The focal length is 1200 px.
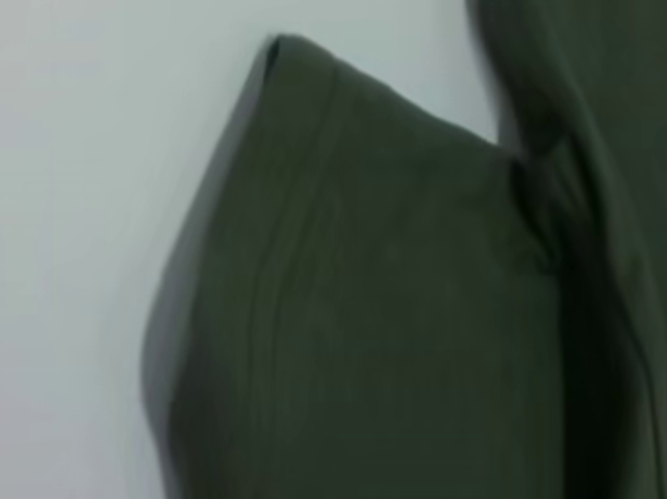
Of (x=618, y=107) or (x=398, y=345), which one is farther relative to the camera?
(x=618, y=107)

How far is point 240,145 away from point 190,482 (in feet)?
0.22

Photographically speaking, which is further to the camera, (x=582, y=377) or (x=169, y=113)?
(x=582, y=377)

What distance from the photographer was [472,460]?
0.787 feet

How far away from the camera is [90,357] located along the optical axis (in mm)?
197

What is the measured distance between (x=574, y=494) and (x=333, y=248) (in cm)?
7.2

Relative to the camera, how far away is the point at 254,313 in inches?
8.65

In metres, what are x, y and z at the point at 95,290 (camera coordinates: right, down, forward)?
(-0.040, 0.007, 0.202)

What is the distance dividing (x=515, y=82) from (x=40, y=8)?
0.386 ft

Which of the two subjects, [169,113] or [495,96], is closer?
[169,113]

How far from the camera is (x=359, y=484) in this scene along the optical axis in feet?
0.73

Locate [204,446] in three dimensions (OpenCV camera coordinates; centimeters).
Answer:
(-2.2, 3.4, 20.6)

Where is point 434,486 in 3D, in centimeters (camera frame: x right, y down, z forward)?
(1.9, 4.5, 23.2)

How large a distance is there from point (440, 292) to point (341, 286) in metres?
0.03

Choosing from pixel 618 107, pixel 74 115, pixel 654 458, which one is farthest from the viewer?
pixel 618 107

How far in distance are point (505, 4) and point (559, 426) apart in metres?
0.10

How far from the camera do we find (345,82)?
251mm

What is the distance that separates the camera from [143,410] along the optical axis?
0.20 meters

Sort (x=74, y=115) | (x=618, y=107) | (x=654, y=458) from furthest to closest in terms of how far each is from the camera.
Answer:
(x=618, y=107) > (x=654, y=458) > (x=74, y=115)

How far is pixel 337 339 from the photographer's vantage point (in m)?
0.23

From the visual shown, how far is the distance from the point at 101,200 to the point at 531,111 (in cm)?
11.5

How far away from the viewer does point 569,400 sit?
0.26m

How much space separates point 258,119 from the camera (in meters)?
0.23
